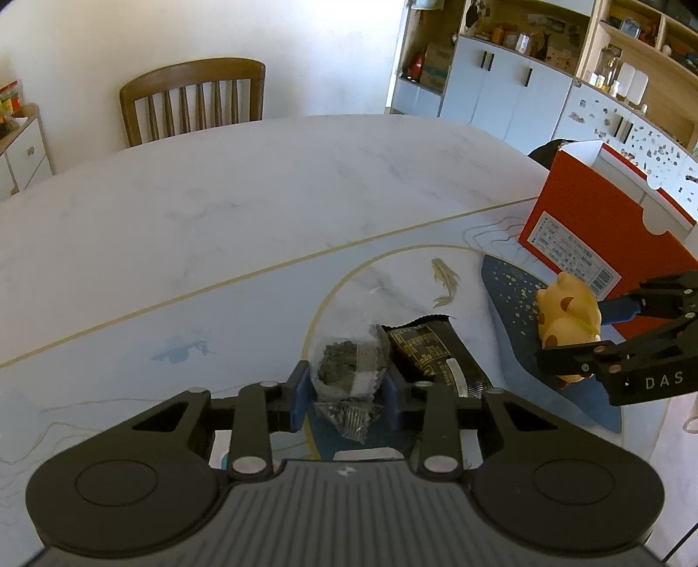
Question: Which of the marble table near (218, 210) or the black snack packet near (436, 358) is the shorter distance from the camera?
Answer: It looks like the black snack packet is nearer.

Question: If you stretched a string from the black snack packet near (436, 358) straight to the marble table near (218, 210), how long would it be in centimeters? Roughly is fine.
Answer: My estimate is 22 cm.

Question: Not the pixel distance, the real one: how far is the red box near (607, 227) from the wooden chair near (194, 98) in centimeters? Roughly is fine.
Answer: About 105 cm, straight-line.

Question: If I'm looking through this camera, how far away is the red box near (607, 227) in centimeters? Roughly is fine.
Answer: Estimated at 21 cm.

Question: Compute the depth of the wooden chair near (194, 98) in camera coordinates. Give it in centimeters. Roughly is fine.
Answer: 80 cm.

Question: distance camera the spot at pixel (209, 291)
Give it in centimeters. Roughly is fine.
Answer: Around 21 cm.

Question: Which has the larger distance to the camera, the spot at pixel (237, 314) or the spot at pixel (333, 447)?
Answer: the spot at pixel (237, 314)

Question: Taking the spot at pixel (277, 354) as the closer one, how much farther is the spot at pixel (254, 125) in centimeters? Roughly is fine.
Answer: Estimated 22 cm.

